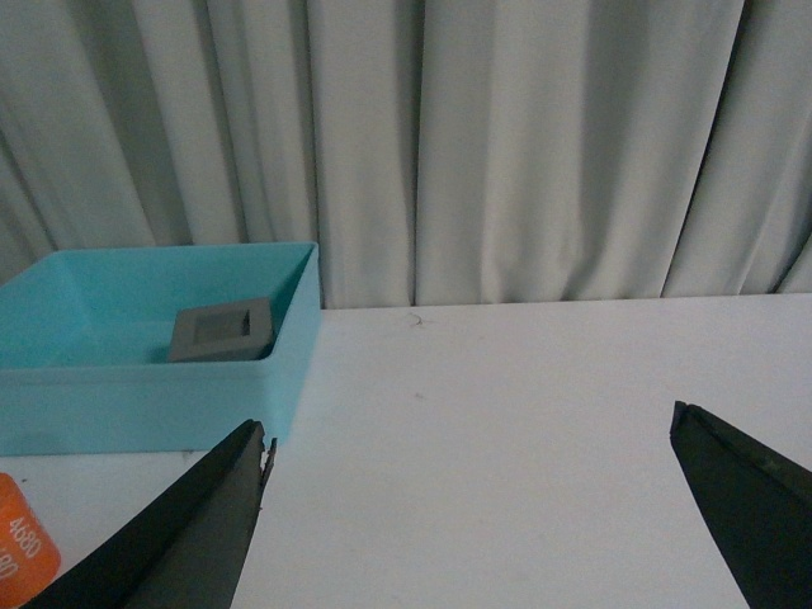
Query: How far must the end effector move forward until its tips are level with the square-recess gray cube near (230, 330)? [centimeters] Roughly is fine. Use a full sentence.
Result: Along where the gripper points, the separation between its tips and the square-recess gray cube near (230, 330) is 33 cm.
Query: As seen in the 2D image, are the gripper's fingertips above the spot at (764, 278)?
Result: No.
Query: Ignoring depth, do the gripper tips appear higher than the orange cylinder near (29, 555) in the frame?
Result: Yes.
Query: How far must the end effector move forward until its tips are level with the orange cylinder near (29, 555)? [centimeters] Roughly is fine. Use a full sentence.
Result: Along where the gripper points, the separation between its tips and the orange cylinder near (29, 555) is 13 cm.
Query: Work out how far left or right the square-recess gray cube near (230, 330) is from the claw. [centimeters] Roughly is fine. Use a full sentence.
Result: The lateral move that lines the hand up with the square-recess gray cube near (230, 330) is 18 cm left.
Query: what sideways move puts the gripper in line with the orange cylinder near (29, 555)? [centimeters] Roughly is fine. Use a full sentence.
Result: The side offset from the fingertips to the orange cylinder near (29, 555) works out to 26 cm left.
